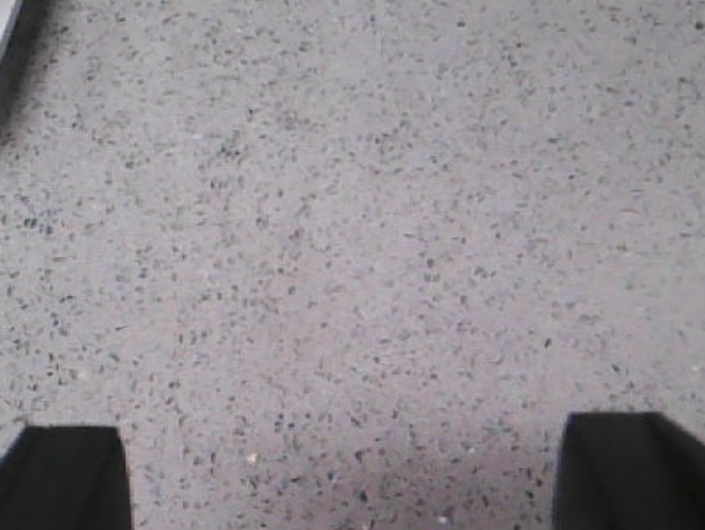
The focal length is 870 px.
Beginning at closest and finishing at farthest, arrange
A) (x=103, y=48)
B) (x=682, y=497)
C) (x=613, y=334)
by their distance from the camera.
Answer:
1. (x=682, y=497)
2. (x=613, y=334)
3. (x=103, y=48)

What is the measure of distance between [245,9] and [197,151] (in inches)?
2.27

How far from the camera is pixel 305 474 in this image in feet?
0.800

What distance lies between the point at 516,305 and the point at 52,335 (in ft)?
0.453

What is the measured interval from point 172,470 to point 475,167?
0.437ft

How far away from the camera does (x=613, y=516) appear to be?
87 millimetres

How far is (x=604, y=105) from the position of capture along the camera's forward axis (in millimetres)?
298

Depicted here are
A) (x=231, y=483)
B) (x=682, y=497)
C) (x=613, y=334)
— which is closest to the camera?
(x=682, y=497)

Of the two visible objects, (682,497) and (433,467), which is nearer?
(682,497)

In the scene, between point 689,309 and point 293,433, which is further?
point 689,309

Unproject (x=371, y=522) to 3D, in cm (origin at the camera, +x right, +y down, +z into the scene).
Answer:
(0.5, 7.0, 24.1)

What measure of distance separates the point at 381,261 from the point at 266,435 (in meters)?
0.064

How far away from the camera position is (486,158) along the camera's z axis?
0.938ft

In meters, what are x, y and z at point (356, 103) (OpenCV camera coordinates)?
(0.001, -0.054, 0.290)

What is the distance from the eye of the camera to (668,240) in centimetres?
28.1

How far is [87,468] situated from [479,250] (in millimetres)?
182

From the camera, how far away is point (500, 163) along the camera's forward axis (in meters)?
0.286

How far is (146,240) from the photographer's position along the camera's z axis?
264 millimetres

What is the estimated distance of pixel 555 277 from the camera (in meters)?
0.273

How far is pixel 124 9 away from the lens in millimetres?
294

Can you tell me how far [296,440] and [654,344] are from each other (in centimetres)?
11.1

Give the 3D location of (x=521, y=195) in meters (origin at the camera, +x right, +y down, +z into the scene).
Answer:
(0.054, -0.022, 0.282)

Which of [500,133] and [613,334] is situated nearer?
[613,334]
